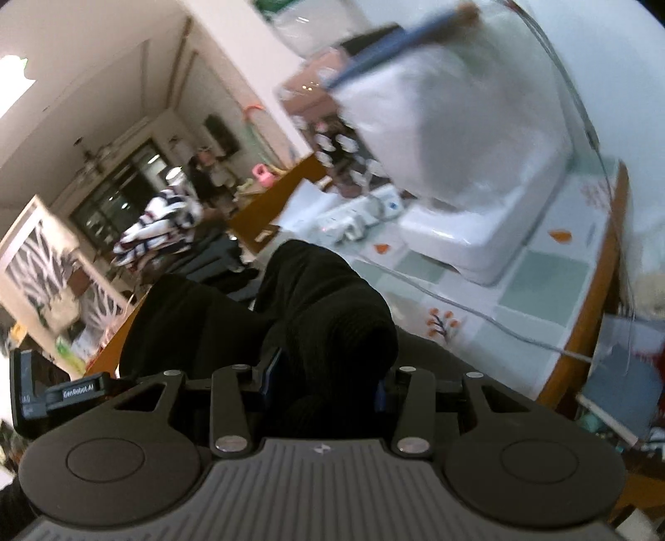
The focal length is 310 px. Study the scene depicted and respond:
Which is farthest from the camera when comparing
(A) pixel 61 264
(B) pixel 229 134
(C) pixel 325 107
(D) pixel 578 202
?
(B) pixel 229 134

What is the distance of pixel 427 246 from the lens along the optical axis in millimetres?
378

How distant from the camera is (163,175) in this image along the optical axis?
4826 mm

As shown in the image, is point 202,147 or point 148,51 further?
point 202,147

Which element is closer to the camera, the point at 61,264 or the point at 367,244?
the point at 367,244

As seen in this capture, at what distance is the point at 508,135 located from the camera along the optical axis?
0.299 metres

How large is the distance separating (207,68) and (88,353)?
9.978 feet

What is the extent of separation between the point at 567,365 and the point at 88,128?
4.845m

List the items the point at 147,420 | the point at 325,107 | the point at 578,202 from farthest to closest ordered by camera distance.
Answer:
1. the point at 325,107
2. the point at 578,202
3. the point at 147,420

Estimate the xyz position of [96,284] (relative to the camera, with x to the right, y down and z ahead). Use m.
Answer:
(-1.997, 0.031, 2.171)

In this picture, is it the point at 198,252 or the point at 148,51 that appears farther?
the point at 148,51

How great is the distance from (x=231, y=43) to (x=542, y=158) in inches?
44.63

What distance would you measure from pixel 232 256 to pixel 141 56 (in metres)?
3.448

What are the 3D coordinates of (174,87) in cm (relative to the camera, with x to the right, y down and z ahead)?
(-224.5, -286.4, 354.8)

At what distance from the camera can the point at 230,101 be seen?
286.8cm

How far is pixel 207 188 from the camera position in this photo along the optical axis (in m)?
4.683

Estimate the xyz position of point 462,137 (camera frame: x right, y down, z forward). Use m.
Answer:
(0.145, -0.151, 0.282)

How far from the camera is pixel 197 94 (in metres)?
3.263

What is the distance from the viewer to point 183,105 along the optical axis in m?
3.841

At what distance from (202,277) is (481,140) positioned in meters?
0.556

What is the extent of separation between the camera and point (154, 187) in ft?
15.413

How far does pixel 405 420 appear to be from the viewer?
2.51 inches

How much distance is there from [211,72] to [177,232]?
309.1cm
